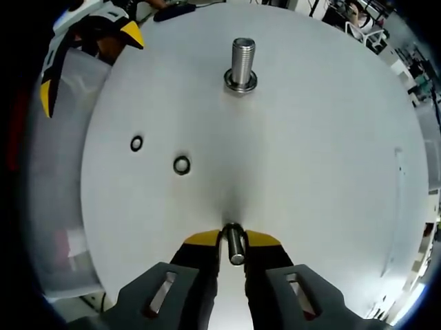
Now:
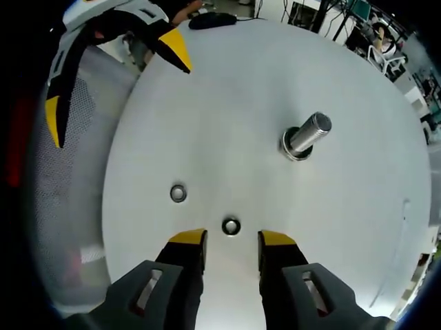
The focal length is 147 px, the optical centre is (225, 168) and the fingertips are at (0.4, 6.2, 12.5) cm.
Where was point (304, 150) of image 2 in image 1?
[248, 82]
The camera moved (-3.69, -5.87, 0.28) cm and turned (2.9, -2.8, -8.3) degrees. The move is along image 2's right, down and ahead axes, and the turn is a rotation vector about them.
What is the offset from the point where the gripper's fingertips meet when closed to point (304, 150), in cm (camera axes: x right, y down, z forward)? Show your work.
Same point in image 1: (248, 82)
Lens distortion: too large to triangulate
Depth ≈ 13.2 cm
Right of the camera ≈ 8.0 cm
Down from the camera ≈ -1.7 cm
From the fingertips = (right, down, depth) − fingertips = (8.0, -1.7, 13.2) − (0.4, 6.2, 12.5) = (7.6, -7.9, 0.7) cm
Is that point where the fingertips would close? no
